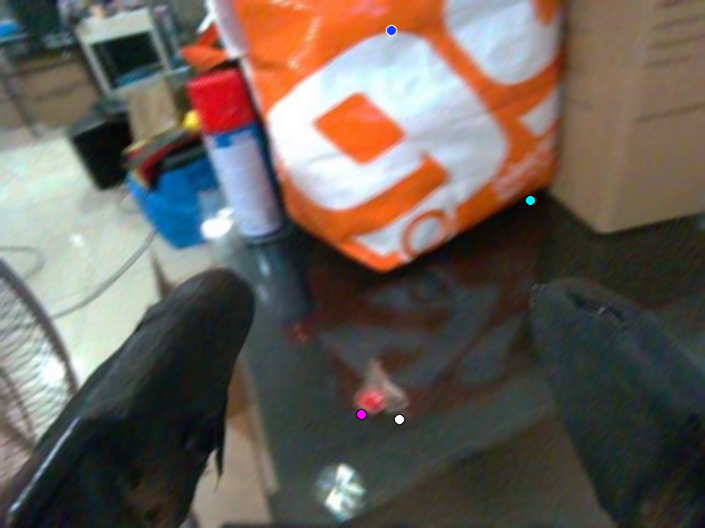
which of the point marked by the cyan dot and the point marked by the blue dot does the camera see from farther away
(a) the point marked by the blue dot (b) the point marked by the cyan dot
b
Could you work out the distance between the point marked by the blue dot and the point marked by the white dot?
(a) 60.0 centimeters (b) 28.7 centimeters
b
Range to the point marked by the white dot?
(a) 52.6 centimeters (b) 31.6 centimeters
b
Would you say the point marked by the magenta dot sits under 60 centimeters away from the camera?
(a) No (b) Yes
b
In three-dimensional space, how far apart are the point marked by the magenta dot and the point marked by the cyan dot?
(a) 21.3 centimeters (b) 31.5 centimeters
b
